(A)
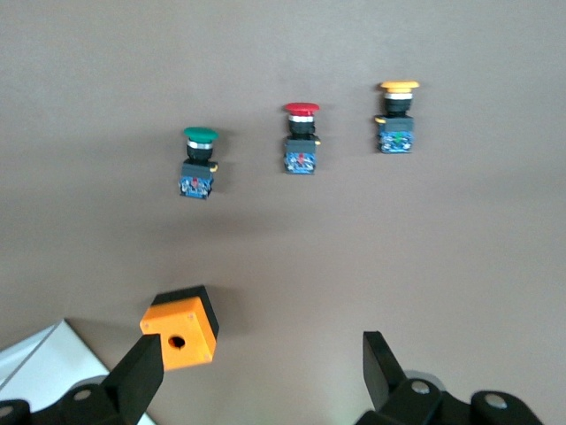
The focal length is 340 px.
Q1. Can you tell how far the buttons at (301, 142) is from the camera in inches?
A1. ~15.0 inches

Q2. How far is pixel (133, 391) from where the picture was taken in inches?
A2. ~4.7 inches

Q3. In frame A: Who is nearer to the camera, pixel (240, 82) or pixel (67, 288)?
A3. pixel (240, 82)

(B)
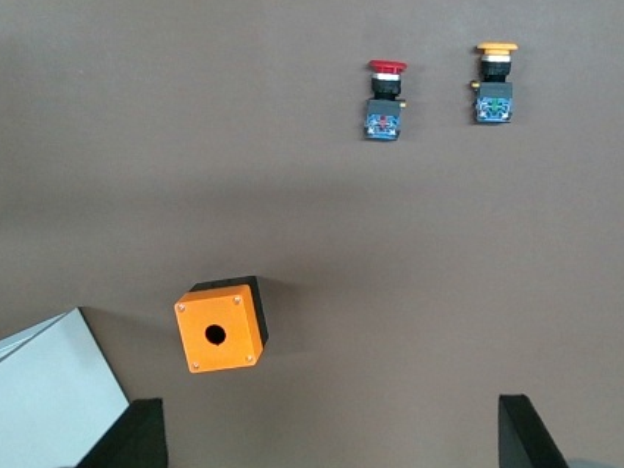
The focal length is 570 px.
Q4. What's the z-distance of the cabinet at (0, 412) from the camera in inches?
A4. ~20.4 inches

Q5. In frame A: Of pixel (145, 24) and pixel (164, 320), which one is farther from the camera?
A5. pixel (164, 320)

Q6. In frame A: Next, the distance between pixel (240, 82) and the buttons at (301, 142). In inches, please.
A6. ~3.8 inches

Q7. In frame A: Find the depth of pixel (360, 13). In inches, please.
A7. ~14.2 inches

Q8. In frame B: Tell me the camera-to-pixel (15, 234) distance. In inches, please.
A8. ~26.3 inches

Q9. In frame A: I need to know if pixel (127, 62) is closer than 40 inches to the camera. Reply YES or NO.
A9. YES

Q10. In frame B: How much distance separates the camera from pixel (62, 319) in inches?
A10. ~25.3 inches

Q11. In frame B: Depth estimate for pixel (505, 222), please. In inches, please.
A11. ~23.2 inches

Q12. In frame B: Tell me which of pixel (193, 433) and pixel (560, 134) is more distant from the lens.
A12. pixel (193, 433)

